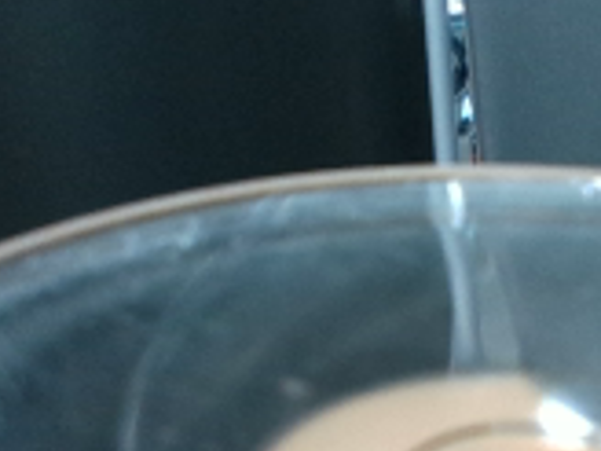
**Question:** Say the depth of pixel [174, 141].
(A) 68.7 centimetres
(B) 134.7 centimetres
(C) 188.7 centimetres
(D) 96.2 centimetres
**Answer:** A

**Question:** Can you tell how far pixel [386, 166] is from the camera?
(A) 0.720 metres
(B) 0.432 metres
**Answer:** A

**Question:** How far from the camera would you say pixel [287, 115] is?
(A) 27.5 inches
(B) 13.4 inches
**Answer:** A

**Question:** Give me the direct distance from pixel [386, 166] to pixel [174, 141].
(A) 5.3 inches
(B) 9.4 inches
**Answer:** A

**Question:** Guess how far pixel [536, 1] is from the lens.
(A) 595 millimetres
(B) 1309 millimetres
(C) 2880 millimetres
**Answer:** A

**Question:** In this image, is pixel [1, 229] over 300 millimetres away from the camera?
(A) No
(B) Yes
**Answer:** B

